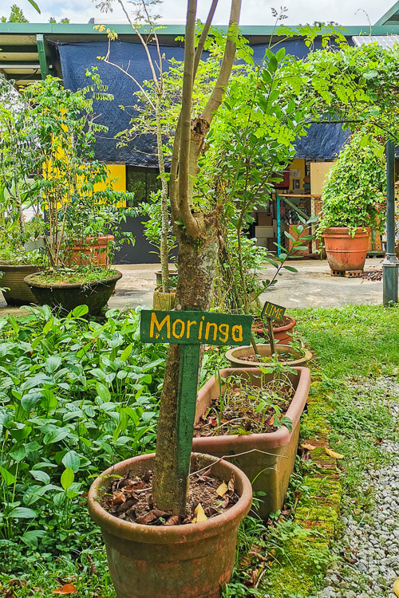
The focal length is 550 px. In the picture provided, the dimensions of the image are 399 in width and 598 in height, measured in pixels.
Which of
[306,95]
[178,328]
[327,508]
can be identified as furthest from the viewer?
[306,95]

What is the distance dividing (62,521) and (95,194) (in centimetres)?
459

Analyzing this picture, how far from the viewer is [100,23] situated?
9.49 meters

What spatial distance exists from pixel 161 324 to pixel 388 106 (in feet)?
14.1

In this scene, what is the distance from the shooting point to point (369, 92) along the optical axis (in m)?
4.60

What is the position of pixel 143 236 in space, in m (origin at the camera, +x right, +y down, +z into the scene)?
(-1.17, -1.31, 11.48)

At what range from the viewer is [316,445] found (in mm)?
2812

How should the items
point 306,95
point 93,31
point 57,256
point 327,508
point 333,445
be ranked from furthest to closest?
point 93,31 → point 57,256 → point 306,95 → point 333,445 → point 327,508

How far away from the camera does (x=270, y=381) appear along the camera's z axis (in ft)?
9.45

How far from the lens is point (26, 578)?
1.80 m

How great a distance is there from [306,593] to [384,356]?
291 cm

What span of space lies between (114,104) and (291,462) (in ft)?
28.2

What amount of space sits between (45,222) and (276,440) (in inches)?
186

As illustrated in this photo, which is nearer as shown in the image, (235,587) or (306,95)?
(235,587)

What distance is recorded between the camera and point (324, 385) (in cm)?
369

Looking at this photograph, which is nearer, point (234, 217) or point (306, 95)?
point (234, 217)

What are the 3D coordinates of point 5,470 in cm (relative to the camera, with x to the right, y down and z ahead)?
(-70, 63, 200)

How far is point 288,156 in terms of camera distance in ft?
9.70

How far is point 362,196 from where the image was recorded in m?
8.79

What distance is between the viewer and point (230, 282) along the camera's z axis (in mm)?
4109

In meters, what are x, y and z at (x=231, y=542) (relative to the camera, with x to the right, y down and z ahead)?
(0.10, 0.73, 1.65)

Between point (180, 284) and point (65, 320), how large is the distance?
7.43ft
